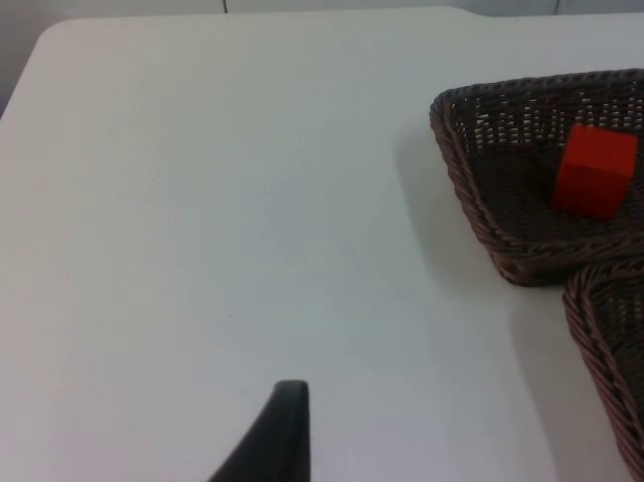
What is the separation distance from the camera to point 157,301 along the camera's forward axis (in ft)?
1.55

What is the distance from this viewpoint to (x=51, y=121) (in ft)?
2.02

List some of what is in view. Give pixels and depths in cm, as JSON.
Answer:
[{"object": "red cube", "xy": [594, 169], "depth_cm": 46.1}]

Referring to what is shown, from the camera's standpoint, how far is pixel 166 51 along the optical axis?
69.4 cm

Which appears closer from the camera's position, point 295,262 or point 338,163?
point 295,262

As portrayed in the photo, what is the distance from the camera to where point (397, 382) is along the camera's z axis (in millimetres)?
423

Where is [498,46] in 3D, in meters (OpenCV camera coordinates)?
(0.194, -0.213, 0.687)

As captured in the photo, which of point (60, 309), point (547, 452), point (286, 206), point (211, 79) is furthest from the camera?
point (211, 79)

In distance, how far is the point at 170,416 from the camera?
0.41 meters

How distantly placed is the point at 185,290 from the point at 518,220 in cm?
26.9

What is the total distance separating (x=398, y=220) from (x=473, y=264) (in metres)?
0.07

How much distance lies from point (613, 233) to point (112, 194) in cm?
41.7

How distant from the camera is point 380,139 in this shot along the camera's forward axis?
590 millimetres

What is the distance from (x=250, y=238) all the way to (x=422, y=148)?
18.8 centimetres

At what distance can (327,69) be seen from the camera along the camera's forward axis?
2.188 feet

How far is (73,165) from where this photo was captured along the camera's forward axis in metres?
0.57

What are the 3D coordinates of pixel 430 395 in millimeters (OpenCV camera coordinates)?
(73, 104, 417)

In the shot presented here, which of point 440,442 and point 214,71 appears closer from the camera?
point 440,442
